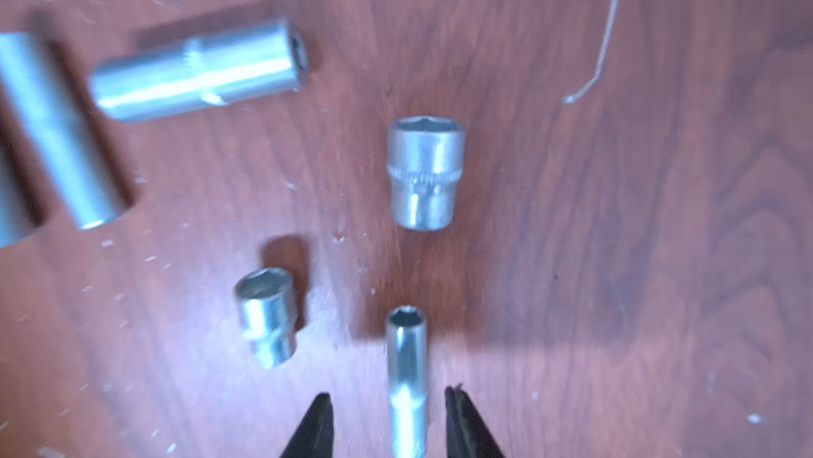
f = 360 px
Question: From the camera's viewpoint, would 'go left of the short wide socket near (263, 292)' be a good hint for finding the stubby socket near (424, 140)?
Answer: no

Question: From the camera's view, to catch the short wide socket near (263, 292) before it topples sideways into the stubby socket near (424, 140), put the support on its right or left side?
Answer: right

